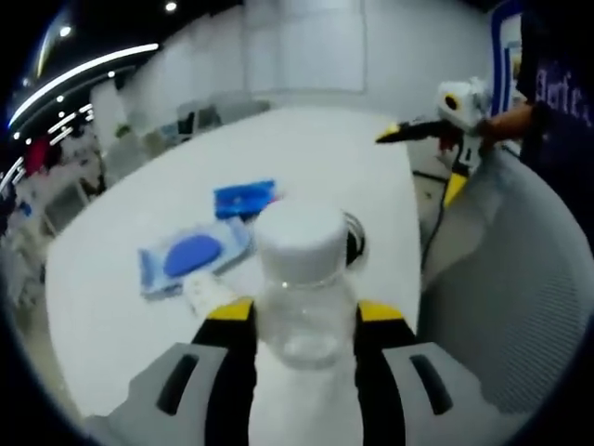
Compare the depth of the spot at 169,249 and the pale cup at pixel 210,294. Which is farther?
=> I think the spot at 169,249.
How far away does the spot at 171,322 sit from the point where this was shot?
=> About 0.203 m.
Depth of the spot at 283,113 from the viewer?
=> 1.451 m, roughly.
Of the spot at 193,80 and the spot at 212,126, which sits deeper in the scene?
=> Farther: the spot at 193,80
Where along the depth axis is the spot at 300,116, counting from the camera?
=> About 1.297 m.
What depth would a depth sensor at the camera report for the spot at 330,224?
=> Close to 0.069 m.
